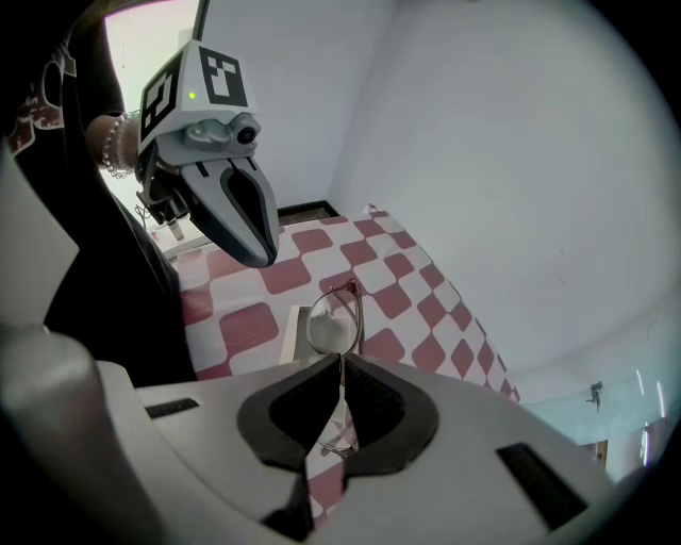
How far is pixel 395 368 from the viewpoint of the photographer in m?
0.080

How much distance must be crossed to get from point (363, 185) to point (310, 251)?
1078mm

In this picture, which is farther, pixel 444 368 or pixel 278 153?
pixel 278 153

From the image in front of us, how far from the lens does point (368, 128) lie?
2.973 ft

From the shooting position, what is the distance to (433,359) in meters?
0.279

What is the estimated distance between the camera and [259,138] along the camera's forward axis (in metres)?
0.762

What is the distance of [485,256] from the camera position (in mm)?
704

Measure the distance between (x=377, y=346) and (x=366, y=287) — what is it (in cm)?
11.7

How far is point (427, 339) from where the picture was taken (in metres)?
0.301

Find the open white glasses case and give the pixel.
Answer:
(310,333)

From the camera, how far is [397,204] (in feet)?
3.354

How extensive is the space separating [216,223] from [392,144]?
1.165 metres

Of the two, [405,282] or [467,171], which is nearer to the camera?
[405,282]

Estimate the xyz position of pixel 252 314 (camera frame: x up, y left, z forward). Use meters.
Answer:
(-0.067, 0.143, 0.234)

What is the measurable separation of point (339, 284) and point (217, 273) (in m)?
0.232

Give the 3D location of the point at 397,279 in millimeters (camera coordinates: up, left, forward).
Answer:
(-16, -130, 367)

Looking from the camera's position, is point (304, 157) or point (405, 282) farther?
point (304, 157)

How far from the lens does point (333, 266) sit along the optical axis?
1.094 ft
